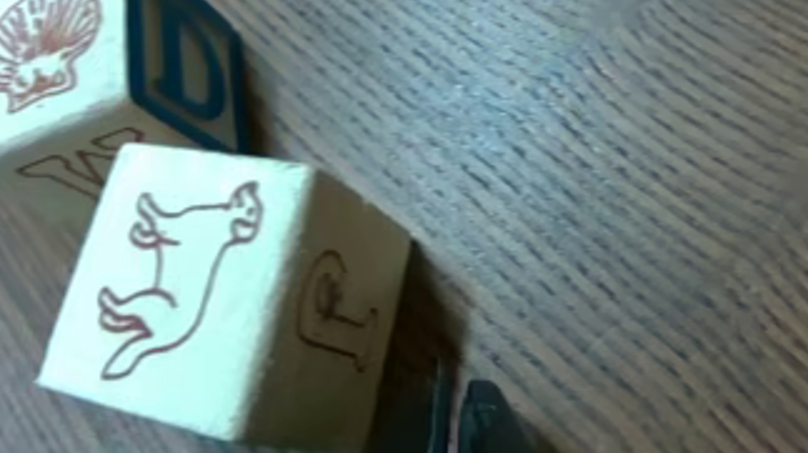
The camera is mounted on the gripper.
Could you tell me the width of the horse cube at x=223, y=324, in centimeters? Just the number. 4.0
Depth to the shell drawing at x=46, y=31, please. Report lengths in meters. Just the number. 0.115
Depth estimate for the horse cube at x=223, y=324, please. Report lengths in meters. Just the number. 0.087
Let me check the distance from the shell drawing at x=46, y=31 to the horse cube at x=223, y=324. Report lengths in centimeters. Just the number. 5.5
